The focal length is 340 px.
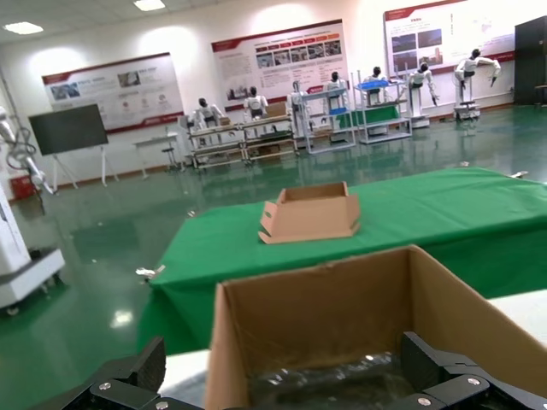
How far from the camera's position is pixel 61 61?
7.205 metres

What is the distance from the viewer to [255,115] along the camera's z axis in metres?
7.229

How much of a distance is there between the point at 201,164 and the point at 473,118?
6134 mm

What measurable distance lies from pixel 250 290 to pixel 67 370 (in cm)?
182.7

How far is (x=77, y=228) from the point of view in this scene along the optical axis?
439.5 centimetres

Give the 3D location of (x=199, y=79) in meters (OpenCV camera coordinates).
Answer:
(-1.624, -2.822, 7.573)

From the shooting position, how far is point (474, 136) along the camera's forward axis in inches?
225.46

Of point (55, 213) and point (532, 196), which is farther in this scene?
point (55, 213)

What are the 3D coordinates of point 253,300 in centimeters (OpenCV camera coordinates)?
(-2.1, 11.7, 40.4)

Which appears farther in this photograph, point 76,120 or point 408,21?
point 408,21

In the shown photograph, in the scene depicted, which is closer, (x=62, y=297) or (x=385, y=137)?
(x=62, y=297)

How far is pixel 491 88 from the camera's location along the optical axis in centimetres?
753.1

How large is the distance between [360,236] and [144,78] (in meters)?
7.759

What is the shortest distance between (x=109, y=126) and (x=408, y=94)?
660.4 cm

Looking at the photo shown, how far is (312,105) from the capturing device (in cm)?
715.1

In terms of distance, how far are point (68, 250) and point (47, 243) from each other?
0.606 m

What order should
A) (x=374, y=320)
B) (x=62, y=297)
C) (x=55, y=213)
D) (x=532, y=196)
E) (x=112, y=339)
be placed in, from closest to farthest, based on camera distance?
(x=374, y=320), (x=532, y=196), (x=112, y=339), (x=62, y=297), (x=55, y=213)

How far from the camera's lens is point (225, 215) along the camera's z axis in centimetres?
129.2

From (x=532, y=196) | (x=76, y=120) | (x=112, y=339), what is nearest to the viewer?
(x=532, y=196)

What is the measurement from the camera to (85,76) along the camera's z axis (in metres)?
7.260

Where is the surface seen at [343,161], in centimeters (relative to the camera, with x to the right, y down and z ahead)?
(123.0, -71.2, 574.4)

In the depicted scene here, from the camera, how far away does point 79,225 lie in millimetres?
4515

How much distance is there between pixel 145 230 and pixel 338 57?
6119 millimetres
